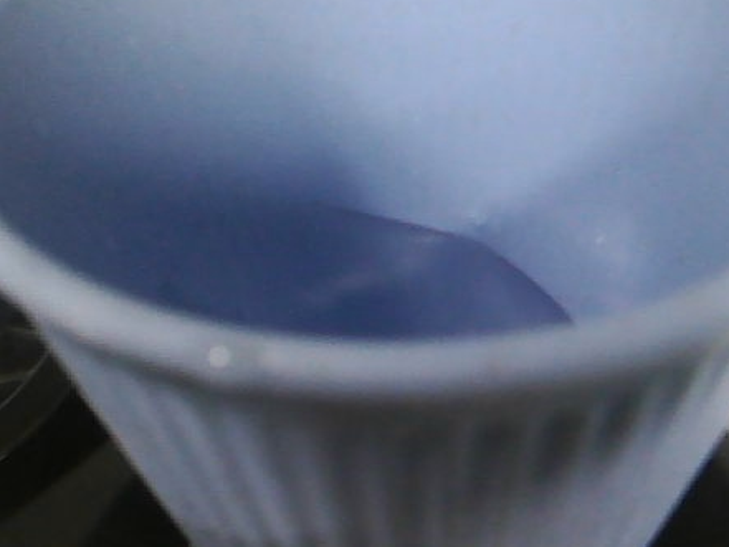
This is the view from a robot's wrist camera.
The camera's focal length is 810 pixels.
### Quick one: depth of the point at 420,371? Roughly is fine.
Roughly 5 centimetres from the viewpoint.

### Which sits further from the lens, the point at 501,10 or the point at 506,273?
The point at 506,273, I'd say.

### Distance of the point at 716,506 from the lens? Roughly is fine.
9 centimetres or so.

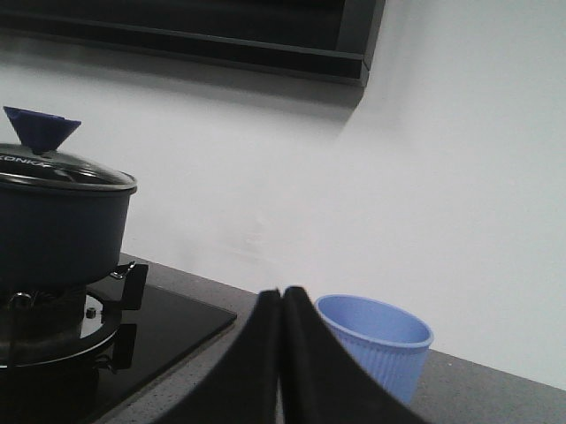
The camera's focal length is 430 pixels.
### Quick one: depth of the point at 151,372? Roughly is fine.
Roughly 36 centimetres from the viewpoint.

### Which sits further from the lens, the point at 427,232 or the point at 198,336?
The point at 427,232, I'd say.

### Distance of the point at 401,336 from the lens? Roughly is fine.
31 centimetres or so.

